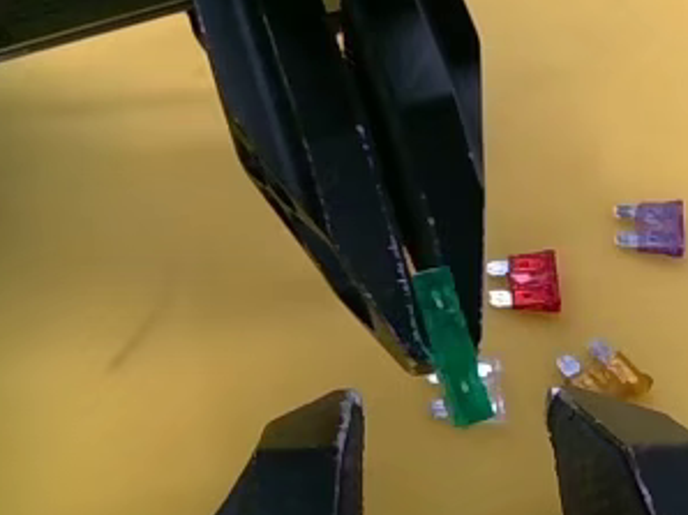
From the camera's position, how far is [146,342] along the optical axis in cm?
23.1

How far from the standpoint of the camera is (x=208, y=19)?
123 millimetres

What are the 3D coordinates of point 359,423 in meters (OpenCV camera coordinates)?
(0.002, 0.020, 0.105)

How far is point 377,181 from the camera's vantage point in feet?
0.366

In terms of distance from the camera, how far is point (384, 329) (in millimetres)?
105

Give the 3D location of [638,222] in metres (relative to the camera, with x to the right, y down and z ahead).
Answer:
(0.087, -0.010, 0.265)

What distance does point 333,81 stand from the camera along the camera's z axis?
0.119 meters

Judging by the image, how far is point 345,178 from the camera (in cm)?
11.1

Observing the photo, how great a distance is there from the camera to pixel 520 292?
23.7cm

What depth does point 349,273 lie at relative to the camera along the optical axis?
106mm

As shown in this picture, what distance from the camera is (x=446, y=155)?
4.48 inches

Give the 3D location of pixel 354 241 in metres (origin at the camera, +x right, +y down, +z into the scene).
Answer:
(0.001, -0.002, 0.107)
